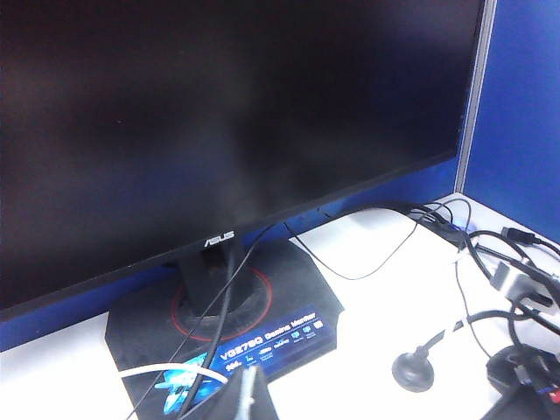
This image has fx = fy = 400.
- the surface at (x=143, y=386) depth: 40.0 cm.
- nearest pick (the surface at (x=353, y=377), the surface at (x=199, y=78)): The surface at (x=199, y=78).
- distance the surface at (x=353, y=377) to the surface at (x=220, y=50): 32.7 cm.
- depth reading for the surface at (x=514, y=233): 62.7 cm.
